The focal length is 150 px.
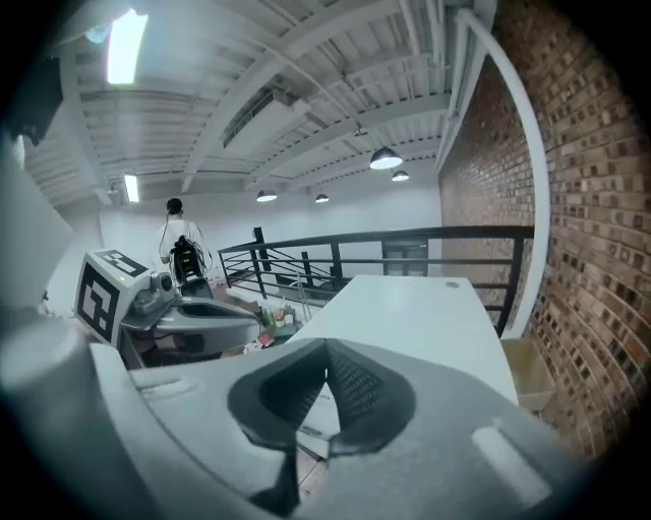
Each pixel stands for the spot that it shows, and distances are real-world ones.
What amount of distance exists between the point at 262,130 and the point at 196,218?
313.2 cm

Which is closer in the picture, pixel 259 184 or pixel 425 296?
pixel 425 296

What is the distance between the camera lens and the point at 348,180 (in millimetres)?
6035

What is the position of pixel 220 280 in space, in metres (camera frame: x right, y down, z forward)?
(-3.127, 0.572, 3.961)

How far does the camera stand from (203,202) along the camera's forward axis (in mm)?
3483

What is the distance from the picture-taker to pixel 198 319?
118mm

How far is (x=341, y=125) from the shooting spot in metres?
2.332

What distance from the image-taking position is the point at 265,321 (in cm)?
180.7

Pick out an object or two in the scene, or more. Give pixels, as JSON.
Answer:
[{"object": "person", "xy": [174, 239]}, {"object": "pack", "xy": [315, 411]}]

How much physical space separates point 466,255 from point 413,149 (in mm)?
3210

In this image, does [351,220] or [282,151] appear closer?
[282,151]

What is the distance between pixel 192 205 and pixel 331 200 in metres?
5.261

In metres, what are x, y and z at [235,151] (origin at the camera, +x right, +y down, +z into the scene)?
(-1.626, -1.945, 2.152)

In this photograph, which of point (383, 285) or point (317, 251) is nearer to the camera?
point (383, 285)

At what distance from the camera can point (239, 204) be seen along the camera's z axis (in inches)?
172.82

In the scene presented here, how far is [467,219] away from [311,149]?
10.926ft

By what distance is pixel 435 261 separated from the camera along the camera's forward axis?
3.209 ft

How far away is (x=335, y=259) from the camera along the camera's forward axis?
4.592ft
